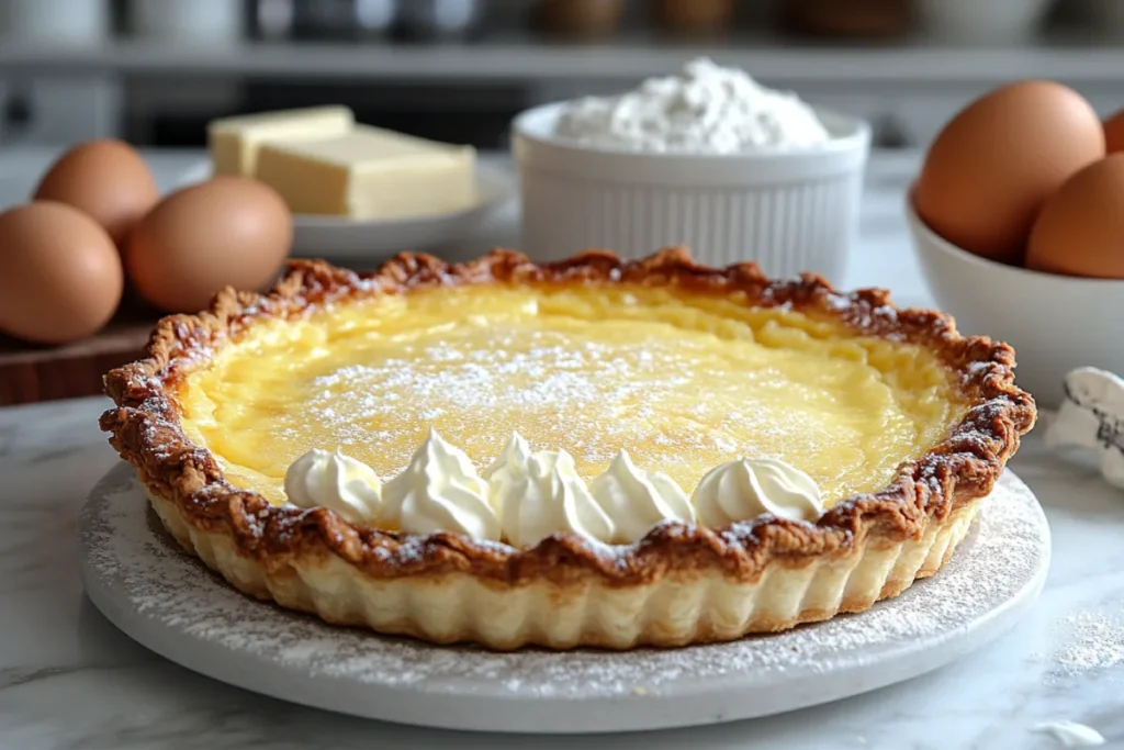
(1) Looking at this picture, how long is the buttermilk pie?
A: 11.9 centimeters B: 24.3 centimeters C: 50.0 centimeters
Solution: B: 24.3 centimeters
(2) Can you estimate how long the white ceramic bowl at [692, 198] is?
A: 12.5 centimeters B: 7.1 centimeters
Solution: A: 12.5 centimeters
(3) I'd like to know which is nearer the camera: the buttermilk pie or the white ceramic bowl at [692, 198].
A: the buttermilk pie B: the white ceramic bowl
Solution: A: the buttermilk pie
